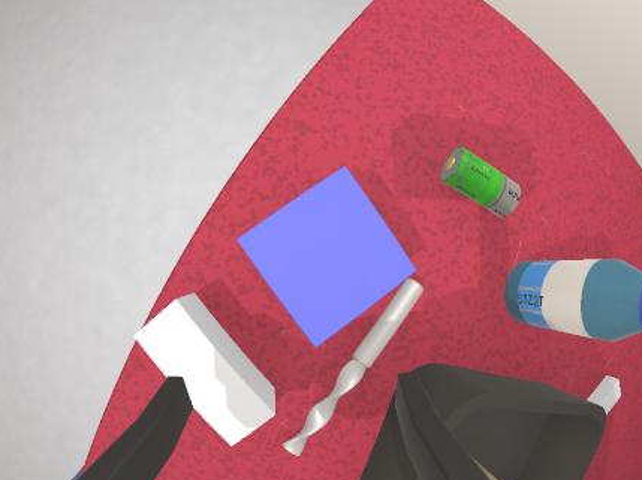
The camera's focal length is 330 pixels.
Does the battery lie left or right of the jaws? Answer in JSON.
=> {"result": "right"}
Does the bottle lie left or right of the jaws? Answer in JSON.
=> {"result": "right"}
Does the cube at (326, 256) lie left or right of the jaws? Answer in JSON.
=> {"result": "right"}
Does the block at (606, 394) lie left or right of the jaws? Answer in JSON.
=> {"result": "right"}
